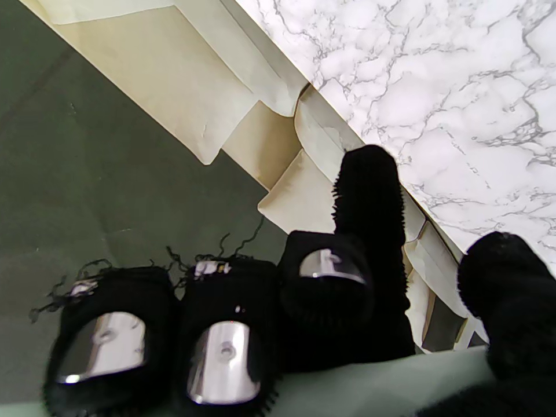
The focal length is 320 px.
**Find the depth of pixel (542,44).**
233 mm

**Which lies at the greater depth: pixel (369,109) or pixel (425,59)?**
Pixel (369,109)

**How far is pixel (410,202) beyond pixel (111,63) as seen from the camera?**
306 mm

**From this vantage point, how far off is pixel (247,109)?**
552 mm

**Tell me the distance from the camera to pixel (0,354).**
421 mm

